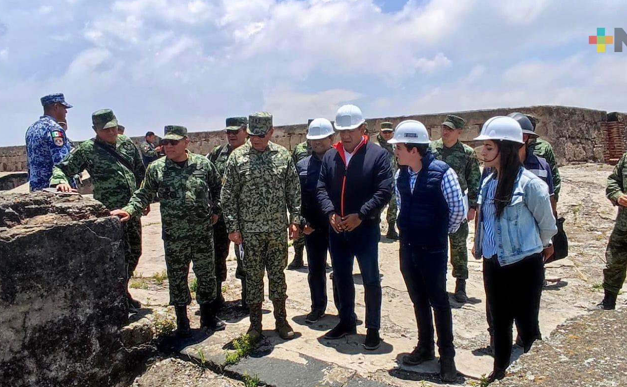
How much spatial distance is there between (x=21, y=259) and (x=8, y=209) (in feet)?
1.27

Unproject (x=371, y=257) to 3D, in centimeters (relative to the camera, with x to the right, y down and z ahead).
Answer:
(45, 50, 383)

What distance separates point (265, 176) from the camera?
3.96 meters

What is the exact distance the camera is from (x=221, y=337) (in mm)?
4085

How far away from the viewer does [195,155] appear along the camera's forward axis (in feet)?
14.0

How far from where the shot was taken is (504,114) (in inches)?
388

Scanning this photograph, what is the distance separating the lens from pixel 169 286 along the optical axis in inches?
161

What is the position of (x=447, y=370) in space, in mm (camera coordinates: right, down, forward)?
(904, 1194, 3277)

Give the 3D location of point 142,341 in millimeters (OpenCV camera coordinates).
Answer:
(-1320, 1145, 3829)

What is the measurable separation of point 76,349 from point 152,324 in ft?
2.30

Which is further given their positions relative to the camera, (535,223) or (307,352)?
(307,352)

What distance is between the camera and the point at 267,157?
4006mm

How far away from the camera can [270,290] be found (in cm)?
405

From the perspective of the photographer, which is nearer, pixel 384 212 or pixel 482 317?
pixel 482 317

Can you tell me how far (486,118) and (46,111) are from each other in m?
8.24

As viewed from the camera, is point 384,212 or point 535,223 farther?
point 384,212

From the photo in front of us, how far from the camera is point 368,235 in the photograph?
3.85 m

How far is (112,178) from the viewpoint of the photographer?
14.5 feet

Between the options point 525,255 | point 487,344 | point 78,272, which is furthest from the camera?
point 487,344

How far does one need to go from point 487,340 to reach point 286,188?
211cm

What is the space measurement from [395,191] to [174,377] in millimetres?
2154

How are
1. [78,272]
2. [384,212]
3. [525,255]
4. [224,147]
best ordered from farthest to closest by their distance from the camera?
[384,212] > [224,147] > [78,272] > [525,255]

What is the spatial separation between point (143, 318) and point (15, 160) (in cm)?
1789
